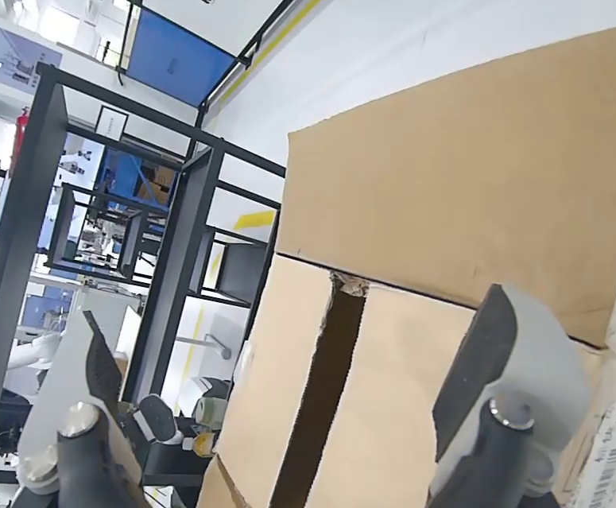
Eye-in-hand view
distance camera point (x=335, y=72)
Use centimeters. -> Maybe 218.5 centimeters.
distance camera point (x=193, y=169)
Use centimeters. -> Maybe 102.6 centimeters.
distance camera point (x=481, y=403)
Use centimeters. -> Maybe 7.6 centimeters.
